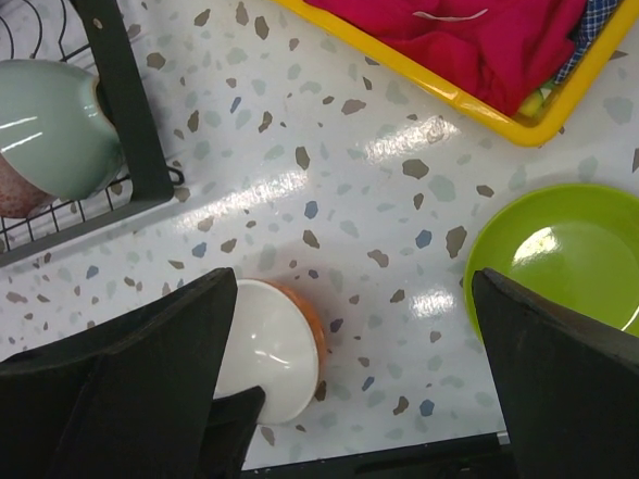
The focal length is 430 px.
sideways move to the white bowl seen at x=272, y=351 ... left by 7 cm
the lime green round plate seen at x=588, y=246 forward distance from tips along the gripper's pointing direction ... 10 cm
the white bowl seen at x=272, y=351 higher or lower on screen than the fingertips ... lower
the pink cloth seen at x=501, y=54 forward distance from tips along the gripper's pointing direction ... 17 cm
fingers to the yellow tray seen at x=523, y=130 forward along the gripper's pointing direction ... 13 cm
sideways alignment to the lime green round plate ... right by 17 cm
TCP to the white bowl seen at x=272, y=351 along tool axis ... 7 cm
